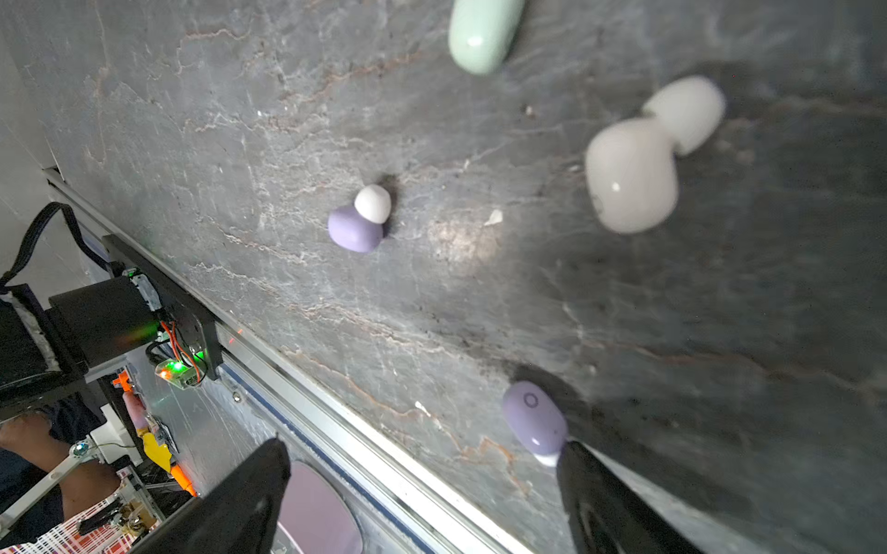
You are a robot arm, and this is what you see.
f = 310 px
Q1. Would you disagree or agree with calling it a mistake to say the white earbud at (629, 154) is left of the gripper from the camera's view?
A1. agree

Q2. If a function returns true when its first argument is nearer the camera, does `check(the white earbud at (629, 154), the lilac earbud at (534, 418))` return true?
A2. yes

